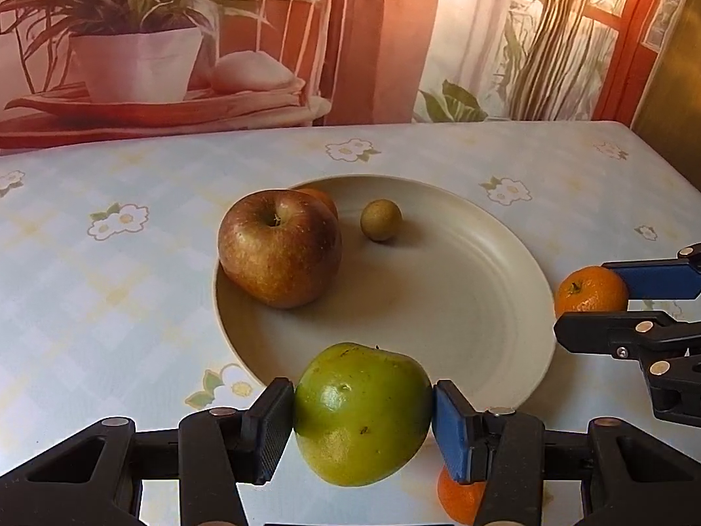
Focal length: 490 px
(1) Which object has the smaller footprint in reality, the red-brown apple at (278, 248) or the small green-brown round fruit at (381, 219)?
A: the small green-brown round fruit
B: the red-brown apple
Solution: A
(2) Okay, so there's the red-brown apple at (278, 248). Is the green apple at (361, 414) farther from the camera than that, or closer?
A: farther
B: closer
Solution: B
(3) Horizontally in the photo, is the path from the cream plate at (435, 309) to the red-brown apple at (278, 248) to the right or to the left?
A: left
B: right
Solution: A
(4) Is the green apple at (361, 414) farther from the camera than the small green-brown round fruit at (381, 219)? Select farther if so, closer if not.
A: closer
B: farther
Solution: A
